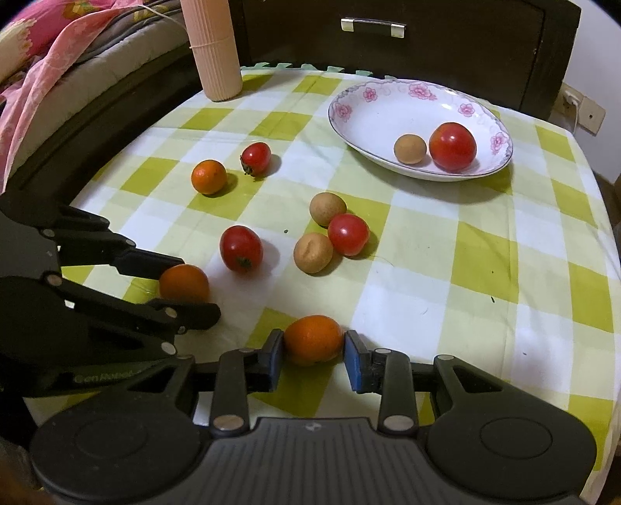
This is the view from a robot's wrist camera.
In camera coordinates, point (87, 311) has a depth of 9.4 cm.
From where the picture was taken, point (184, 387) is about 7.2 cm away.
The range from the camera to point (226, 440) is 5.0 cm.
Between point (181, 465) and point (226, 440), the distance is 1.2 cm.
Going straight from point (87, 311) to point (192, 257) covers 12.0 cm.
